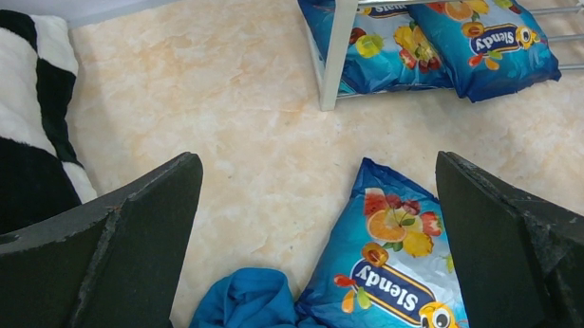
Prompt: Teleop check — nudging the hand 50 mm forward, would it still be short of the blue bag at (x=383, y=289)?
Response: No.

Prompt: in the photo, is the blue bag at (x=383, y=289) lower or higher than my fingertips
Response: The blue bag at (x=383, y=289) is lower in the photo.

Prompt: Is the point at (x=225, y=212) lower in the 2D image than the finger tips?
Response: Yes.

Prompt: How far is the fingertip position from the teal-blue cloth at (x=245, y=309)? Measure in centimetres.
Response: 30.3 cm in a straight line.

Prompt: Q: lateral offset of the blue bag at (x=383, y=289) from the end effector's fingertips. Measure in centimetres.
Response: About 6.2 cm to the right.

